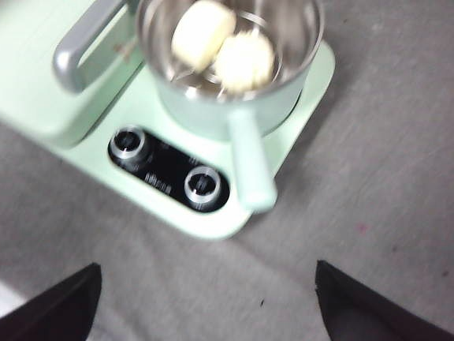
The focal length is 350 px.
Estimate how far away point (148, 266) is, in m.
0.377
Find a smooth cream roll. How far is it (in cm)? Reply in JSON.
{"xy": [202, 33], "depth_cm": 31.0}
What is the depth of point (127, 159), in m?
0.340
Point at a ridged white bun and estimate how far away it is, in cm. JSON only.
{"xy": [245, 62], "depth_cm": 30.8}
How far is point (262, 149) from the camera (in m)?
0.289
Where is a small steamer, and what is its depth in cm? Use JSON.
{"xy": [217, 110], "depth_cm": 29.2}
